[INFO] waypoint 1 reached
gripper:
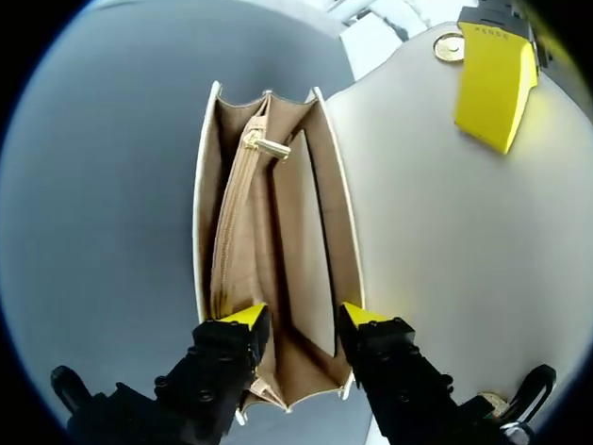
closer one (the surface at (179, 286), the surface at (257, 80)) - the surface at (179, 286)
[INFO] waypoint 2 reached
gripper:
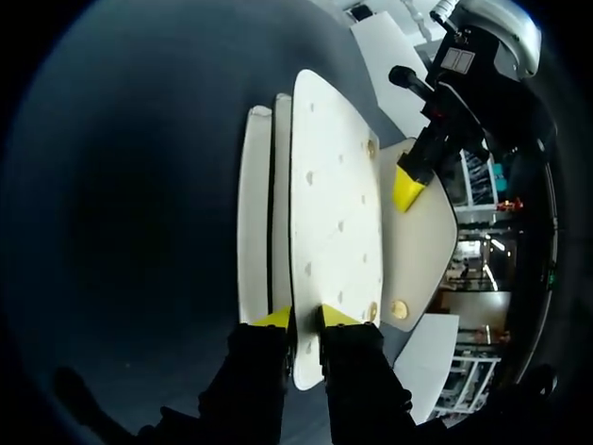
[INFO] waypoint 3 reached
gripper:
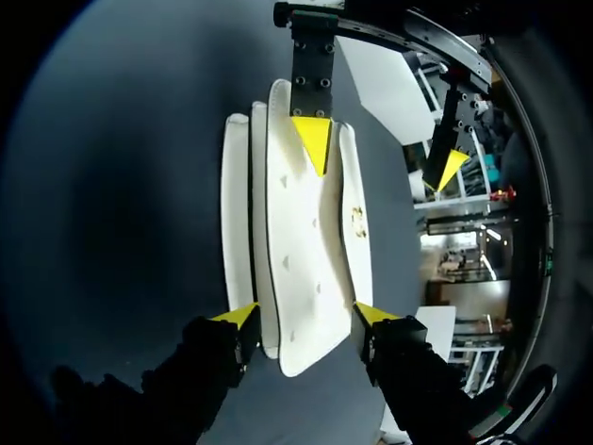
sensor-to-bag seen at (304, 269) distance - 12.4cm
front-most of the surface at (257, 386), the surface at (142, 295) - the surface at (142, 295)
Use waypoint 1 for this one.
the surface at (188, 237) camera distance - 17.0cm
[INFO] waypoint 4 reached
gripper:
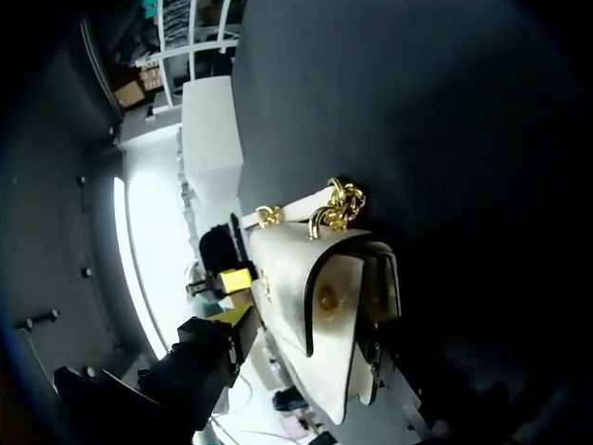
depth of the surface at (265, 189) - 30.8cm
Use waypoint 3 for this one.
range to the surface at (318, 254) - 13.5cm
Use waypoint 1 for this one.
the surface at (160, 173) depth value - 15.8cm
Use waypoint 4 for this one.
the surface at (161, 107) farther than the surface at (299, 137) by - 211.7cm
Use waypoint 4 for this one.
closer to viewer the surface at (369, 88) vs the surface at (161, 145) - the surface at (369, 88)
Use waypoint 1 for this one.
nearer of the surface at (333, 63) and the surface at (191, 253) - the surface at (191, 253)
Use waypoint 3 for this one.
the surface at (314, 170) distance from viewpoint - 13.9cm
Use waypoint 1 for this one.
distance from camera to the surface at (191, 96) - 17.8cm
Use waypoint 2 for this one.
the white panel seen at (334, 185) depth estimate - 13.0cm
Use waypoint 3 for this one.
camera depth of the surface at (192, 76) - 12.7cm
